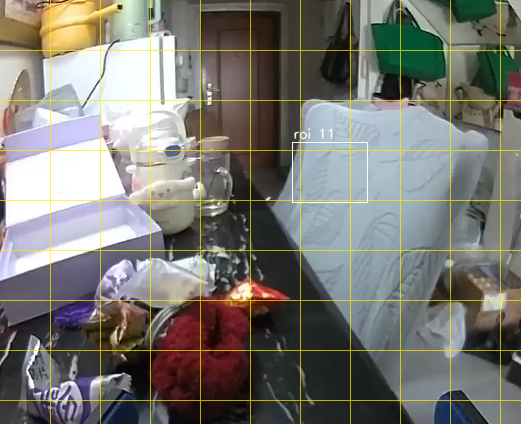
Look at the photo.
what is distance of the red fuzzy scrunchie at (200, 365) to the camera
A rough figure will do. Roughly 222 mm from the viewpoint.
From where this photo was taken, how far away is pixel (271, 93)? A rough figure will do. Looks like 4089 mm.
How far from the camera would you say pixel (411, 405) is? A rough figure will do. About 1021 mm.
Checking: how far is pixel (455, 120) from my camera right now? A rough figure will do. It's 2174 mm away.
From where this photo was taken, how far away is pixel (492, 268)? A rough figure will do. Close to 1423 mm.
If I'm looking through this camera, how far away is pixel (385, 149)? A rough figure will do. It's roughly 572 mm from the lens.
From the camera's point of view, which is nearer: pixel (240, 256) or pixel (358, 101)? Pixel (240, 256), it seems.
